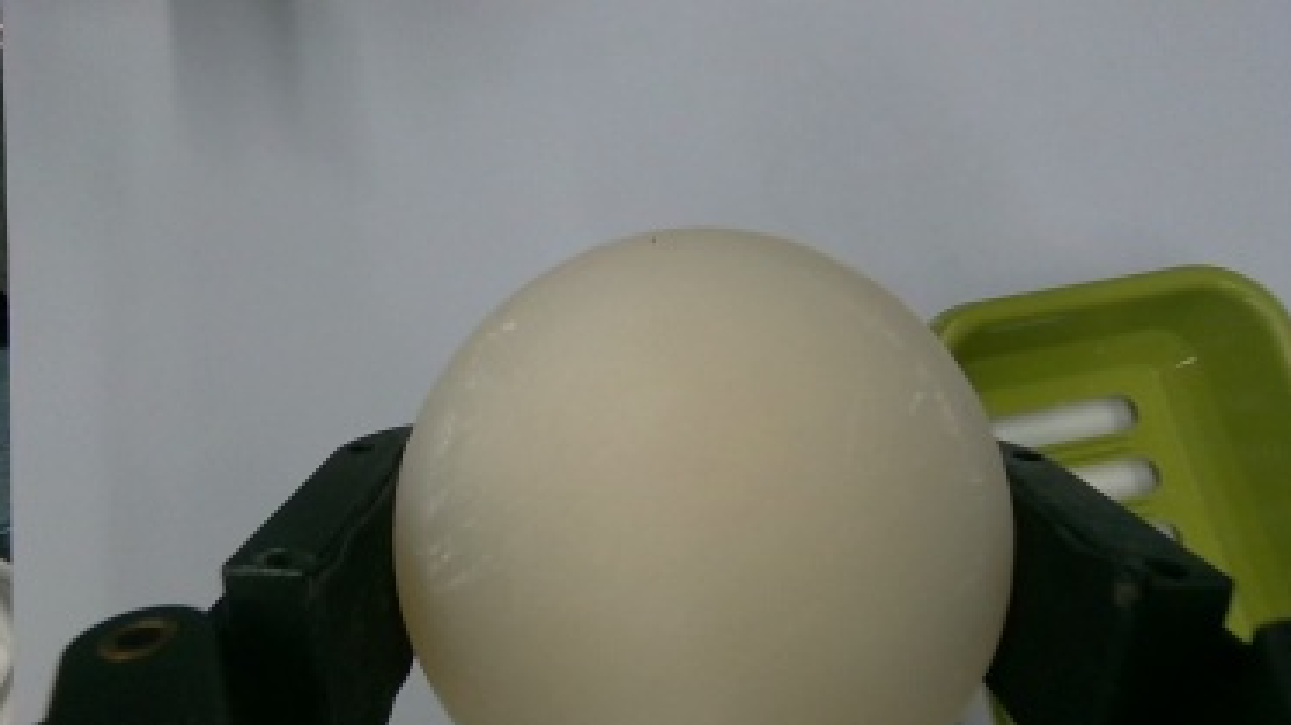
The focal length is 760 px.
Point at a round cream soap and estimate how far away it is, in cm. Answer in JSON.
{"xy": [702, 546], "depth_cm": 6.6}
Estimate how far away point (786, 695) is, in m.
0.067
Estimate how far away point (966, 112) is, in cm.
23.4
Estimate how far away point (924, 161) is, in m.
0.230
